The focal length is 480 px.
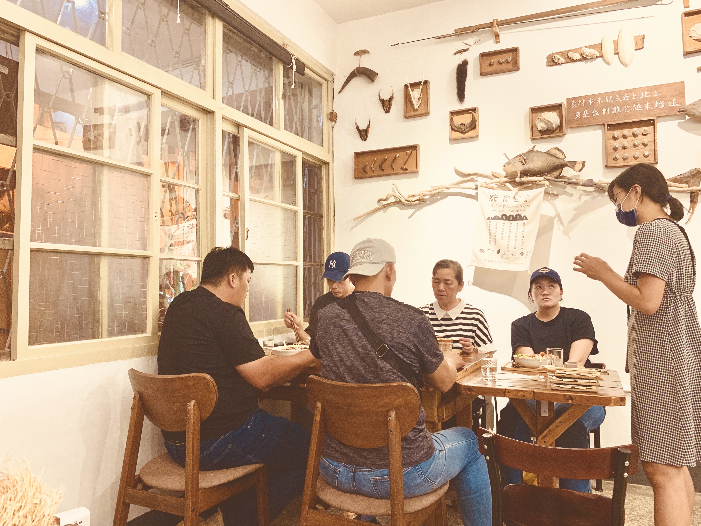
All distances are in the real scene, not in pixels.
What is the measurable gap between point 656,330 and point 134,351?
2.22m

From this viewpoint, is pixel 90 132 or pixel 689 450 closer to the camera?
pixel 689 450

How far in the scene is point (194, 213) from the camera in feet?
9.32

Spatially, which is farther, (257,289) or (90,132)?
(257,289)

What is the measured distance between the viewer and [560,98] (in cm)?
349

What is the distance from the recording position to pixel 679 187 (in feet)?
10.1

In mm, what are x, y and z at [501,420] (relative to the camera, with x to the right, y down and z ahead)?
(886, 926, 2824)

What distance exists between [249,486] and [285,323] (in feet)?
4.14

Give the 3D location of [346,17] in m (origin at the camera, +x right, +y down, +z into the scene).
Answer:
(-0.04, -2.14, 4.19)

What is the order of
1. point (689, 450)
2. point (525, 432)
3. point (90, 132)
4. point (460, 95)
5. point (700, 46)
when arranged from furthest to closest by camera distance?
point (460, 95)
point (700, 46)
point (525, 432)
point (90, 132)
point (689, 450)

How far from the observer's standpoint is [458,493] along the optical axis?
1.85 meters

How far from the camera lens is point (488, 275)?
3645 millimetres

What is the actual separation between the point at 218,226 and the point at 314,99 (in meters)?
1.80

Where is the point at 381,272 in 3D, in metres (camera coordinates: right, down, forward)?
(0.11, 0.04, 1.76)

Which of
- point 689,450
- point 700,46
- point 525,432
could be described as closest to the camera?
point 689,450

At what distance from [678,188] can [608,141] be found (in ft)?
1.76

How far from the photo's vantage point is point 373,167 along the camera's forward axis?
4078 millimetres

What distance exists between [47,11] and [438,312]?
8.34 feet

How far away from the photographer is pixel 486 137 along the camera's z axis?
371cm

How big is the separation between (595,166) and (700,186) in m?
0.62

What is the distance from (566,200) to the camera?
3.43m

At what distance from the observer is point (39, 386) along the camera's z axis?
185 centimetres
